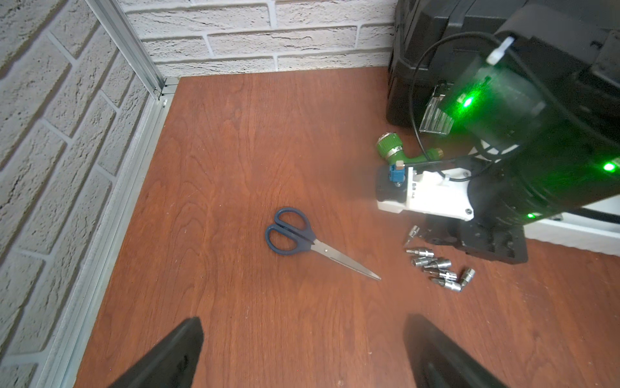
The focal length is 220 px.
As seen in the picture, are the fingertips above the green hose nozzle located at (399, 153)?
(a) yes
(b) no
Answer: b
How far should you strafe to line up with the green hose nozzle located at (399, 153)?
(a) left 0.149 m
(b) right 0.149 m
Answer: b
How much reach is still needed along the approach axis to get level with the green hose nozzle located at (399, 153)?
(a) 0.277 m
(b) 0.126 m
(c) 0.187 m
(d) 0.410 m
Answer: a
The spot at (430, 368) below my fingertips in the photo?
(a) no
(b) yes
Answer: b
